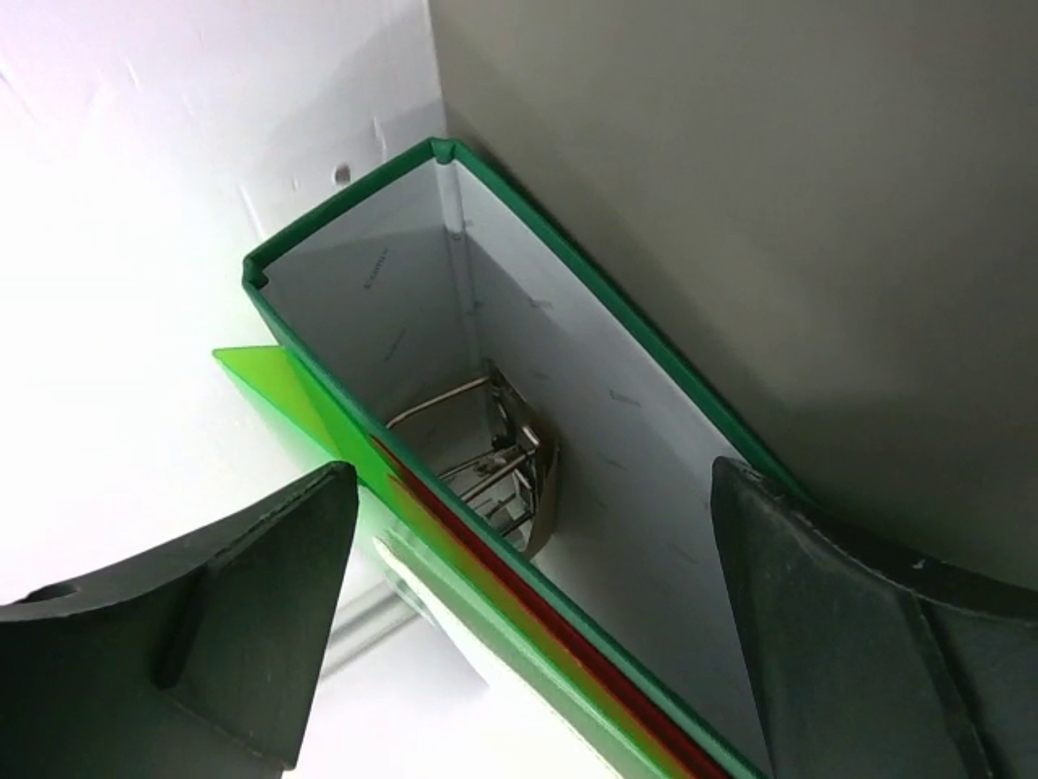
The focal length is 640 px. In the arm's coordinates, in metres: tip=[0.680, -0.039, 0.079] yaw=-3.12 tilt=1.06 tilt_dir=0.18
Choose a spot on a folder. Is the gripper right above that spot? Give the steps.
Folder: pixel (456, 356)
Where the gripper would land: (531, 472)
Gap right in the image ≈ -0.076 m
Gap up in the image ≈ -0.053 m (measured parallel to the ground, though from here the point appears above the landing spot)
Image right, in the arm's axes = (cos(yaw), sin(yaw)) = (cos(-3.12), sin(-3.12)) = (-1.000, -0.022)
Image up, in the arm's axes = (-sin(yaw), cos(yaw)) = (0.022, -1.000)
Move = gap right * image right + gap up * image up = -0.076 * (-1.000, -0.022) + (-0.053) * (0.022, -1.000) = (0.075, 0.055) m
Target = tip + move = (0.680, -0.039) + (0.075, 0.055) = (0.755, 0.016) m
Length of the move = sqrt(0.075^2 + 0.055^2) = 0.093 m
Lined up (within 0.02 m)? 0.093 >= 0.02, so no
